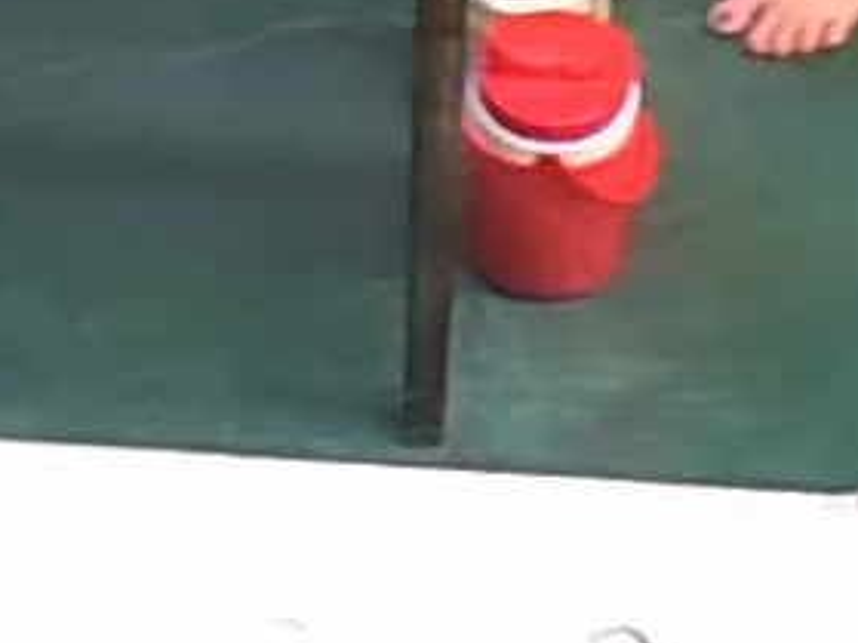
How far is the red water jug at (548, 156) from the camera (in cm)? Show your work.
Edge pixels: (559, 10), (559, 303)
Actual size: about 21.0 cm
Size in the image = 303 - 10 = 293 px
Focal length: about 2010 px
Distance = focal length * actual size / size in the image = 2010 * 21.0 / 293 = 144.1 cm
